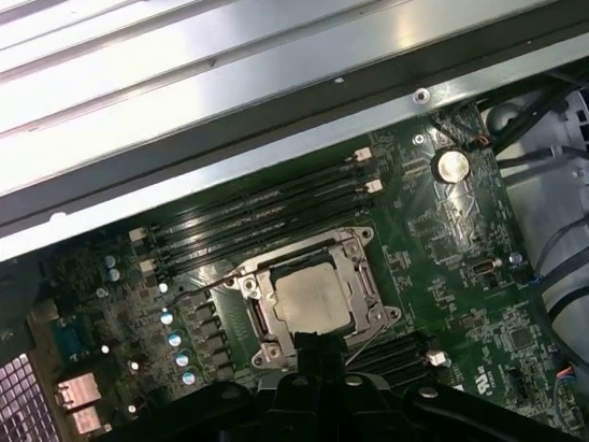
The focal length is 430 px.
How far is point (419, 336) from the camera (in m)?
0.28
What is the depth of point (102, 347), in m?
0.27
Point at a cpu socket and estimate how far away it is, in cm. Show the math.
Location: (312, 285)
Opposite edges: (250, 318), (372, 278)
Span in the image = √((372 - 250)² + (318 - 278)²) = 128 px
Actual span ≈ 8.4 cm
Distance = focal length · actual span / span in the image = 430 · 8.4 / 128 = 28.2 cm
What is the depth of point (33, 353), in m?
0.25
